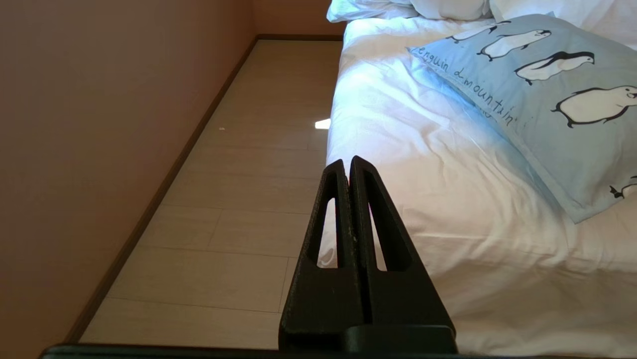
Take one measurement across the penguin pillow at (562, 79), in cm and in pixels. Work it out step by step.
Real span ~ 26.2 cm
Edges: (505, 136), (605, 38)
Span in the image = sqrt((605 - 505)**2 + (136 - 38)**2) = 140 px
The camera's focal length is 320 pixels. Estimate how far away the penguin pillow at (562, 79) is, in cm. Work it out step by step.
Depth = focal length * real span / span in the image = 320 * 26.2 / 140 = 59.9 cm
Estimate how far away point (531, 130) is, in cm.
52.6
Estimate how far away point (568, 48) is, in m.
0.57
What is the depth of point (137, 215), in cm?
118.2
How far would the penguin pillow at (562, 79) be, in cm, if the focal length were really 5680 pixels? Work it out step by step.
Depth = focal length * real span / span in the image = 5680 * 26.2 / 140 = 1063.0 cm
